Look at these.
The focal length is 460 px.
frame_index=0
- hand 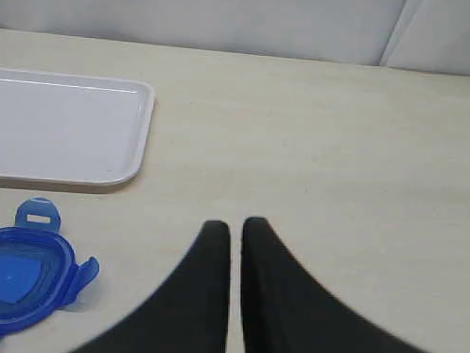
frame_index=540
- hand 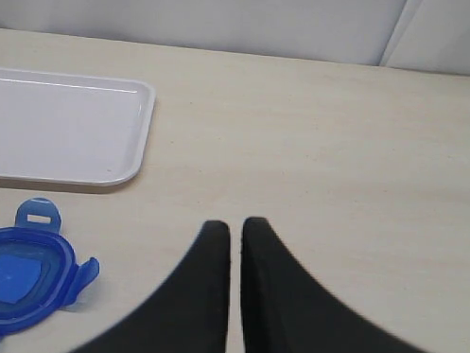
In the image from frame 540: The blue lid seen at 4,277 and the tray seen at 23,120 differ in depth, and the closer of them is the blue lid.
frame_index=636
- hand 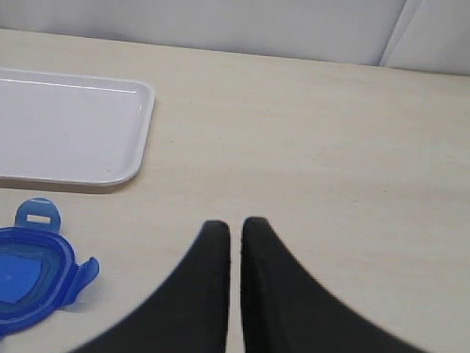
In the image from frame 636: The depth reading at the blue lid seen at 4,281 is 32.3 centimeters.
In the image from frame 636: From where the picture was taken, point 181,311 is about 7.4 centimeters away.
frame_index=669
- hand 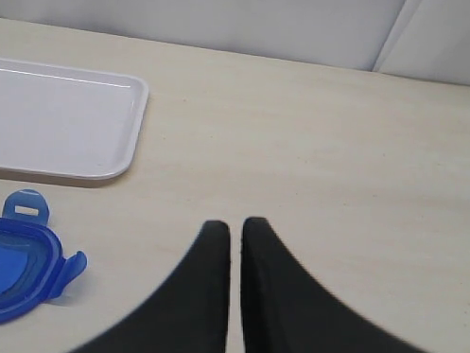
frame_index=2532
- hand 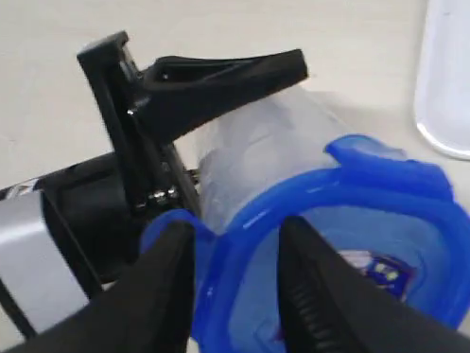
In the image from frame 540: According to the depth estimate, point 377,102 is 62.5 centimeters from the camera.
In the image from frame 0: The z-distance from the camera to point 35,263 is 33.8 centimeters.
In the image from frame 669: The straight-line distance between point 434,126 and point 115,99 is 40.9 centimeters.
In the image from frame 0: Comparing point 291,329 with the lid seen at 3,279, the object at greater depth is the lid seen at 3,279.
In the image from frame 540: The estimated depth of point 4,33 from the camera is 64.5 centimeters.
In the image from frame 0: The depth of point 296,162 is 49.3 centimeters.
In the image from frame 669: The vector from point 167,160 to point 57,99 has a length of 15.4 centimeters.
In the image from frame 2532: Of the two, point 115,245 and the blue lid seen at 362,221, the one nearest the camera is the blue lid seen at 362,221.
